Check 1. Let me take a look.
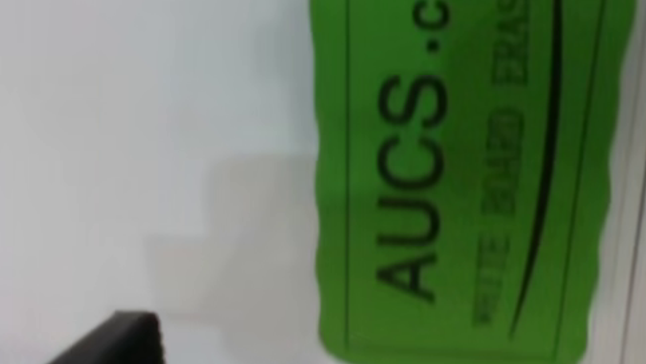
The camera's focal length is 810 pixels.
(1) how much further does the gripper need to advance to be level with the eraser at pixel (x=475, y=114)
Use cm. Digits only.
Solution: 5.9
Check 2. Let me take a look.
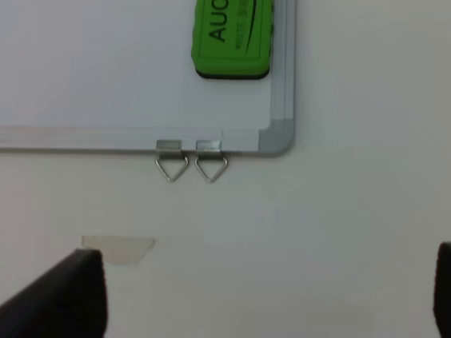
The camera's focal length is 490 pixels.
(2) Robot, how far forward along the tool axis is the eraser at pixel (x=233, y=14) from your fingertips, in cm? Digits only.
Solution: 28.4
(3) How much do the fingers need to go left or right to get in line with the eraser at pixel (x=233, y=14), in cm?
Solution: left: 1.2
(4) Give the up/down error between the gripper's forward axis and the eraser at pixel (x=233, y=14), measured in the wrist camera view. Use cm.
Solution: up: 2.3
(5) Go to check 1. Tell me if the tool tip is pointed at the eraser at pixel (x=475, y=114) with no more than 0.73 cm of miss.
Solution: no
